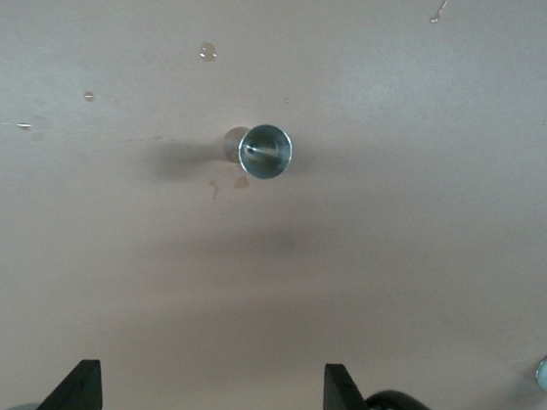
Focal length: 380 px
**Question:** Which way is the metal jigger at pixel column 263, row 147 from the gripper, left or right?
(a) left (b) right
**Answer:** (b)

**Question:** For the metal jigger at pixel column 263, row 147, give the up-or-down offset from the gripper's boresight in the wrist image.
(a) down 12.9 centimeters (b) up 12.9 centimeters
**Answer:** (b)

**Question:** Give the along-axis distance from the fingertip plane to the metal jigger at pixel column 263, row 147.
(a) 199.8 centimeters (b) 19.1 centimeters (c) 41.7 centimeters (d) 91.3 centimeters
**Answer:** (b)

